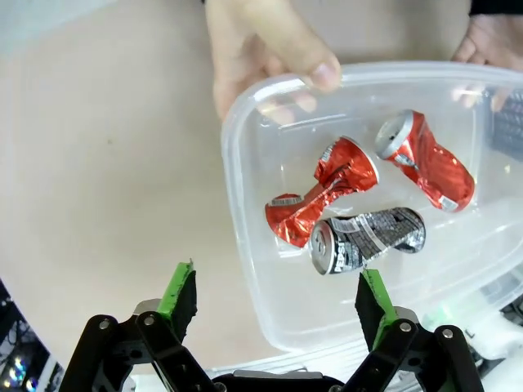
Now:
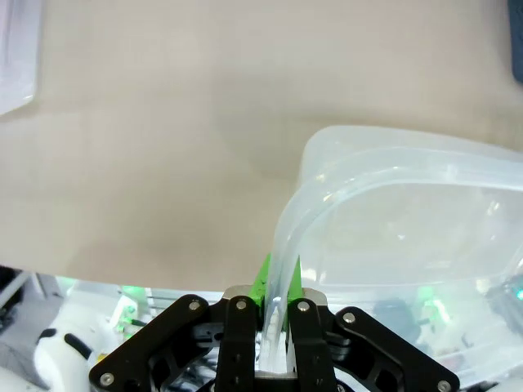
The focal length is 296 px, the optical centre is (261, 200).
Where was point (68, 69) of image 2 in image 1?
[117, 232]
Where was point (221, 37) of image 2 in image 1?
[253, 194]
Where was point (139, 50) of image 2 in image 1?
[183, 213]
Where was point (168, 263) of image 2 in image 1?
[238, 348]
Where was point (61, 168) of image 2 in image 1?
[133, 305]
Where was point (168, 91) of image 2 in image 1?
[218, 241]
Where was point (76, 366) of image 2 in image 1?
out of view
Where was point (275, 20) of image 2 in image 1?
[294, 171]
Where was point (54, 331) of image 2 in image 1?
out of view
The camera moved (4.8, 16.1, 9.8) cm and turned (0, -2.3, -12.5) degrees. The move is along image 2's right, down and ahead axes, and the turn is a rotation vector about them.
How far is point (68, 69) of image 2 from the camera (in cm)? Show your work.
Match in image 1: (117, 232)
Lens distortion: too large to triangulate
Estimated depth ~ 28.0 cm
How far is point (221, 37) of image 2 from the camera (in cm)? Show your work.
Match in image 1: (253, 194)
Lens distortion: too large to triangulate
Estimated depth ~ 27.5 cm
